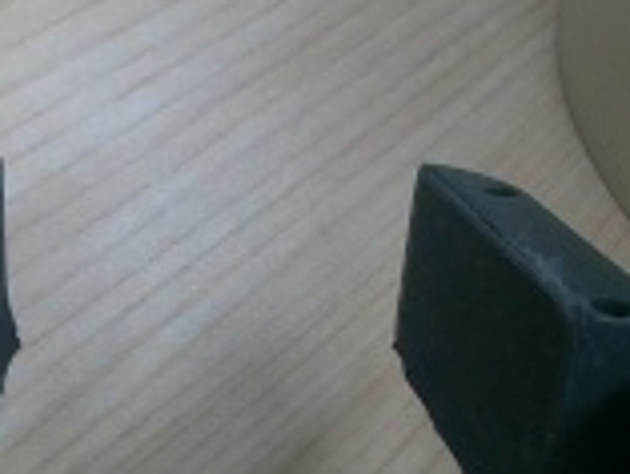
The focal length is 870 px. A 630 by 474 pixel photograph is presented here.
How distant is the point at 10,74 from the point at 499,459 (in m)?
0.10

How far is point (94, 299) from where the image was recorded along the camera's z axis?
0.13m

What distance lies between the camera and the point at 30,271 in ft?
0.41

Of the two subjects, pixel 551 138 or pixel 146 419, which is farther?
pixel 551 138

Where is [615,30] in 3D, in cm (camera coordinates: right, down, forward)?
(4.9, -3.5, 15.9)

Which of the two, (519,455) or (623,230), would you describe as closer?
(519,455)

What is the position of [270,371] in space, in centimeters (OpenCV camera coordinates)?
(-0.7, 2.0, 12.9)

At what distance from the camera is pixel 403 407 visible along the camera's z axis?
13.2 centimetres

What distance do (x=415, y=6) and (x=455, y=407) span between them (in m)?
0.10

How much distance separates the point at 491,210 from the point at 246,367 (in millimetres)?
49

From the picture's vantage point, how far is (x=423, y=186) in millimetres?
102

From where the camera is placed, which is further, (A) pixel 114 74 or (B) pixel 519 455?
(A) pixel 114 74

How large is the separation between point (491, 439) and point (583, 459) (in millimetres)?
10

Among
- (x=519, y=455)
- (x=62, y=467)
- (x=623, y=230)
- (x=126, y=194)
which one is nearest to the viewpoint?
(x=519, y=455)

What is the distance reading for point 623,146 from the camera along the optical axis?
16.0cm

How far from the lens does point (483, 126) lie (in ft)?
0.54

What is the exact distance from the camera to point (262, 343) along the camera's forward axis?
0.13m

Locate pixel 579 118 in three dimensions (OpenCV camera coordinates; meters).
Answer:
(0.046, -0.021, 0.169)

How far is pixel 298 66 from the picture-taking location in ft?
0.53

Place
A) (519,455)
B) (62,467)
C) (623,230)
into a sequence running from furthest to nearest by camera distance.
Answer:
(623,230)
(62,467)
(519,455)

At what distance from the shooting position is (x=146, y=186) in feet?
0.46

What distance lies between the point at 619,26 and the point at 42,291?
10.6 centimetres

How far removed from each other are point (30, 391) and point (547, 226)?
71 mm
